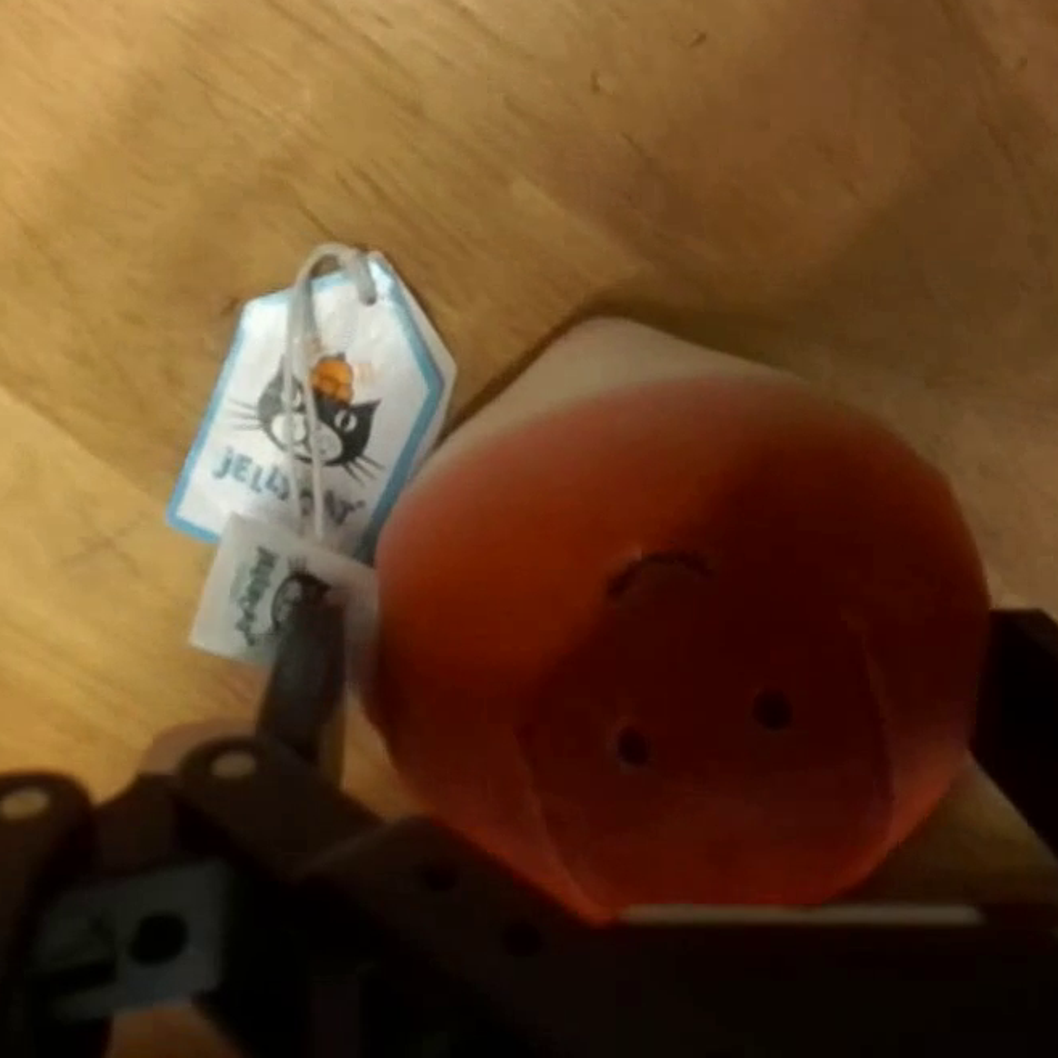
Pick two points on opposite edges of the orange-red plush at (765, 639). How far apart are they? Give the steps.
Actual size ≈ 7.3 cm
Endpoints: (376, 667), (986, 624)
Apparent size = √((986 - 376)² + (667 - 624)²) = 612 px
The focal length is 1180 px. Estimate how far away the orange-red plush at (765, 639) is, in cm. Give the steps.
Depth = focal length · actual size / apparent size = 1180 · 7.3 / 612 = 14.1 cm
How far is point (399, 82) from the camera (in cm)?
17.3
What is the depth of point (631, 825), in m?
0.133
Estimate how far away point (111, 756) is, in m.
0.208
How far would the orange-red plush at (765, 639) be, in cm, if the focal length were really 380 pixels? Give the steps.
Depth = focal length · actual size / apparent size = 380 · 7.3 / 612 = 4.5 cm
